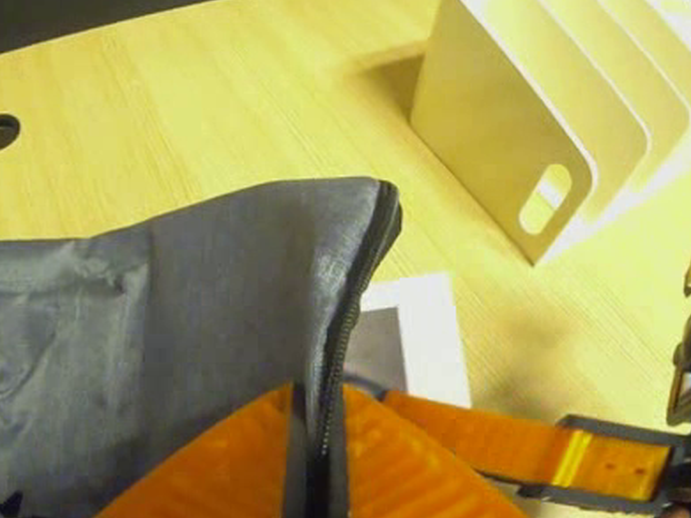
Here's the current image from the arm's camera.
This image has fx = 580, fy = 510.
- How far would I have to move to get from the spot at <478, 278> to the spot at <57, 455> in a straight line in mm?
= 377
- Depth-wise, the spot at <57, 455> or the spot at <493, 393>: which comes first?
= spot at <57, 455>
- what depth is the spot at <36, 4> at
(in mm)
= 514
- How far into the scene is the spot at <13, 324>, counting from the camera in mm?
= 351
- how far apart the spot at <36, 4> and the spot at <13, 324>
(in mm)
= 432
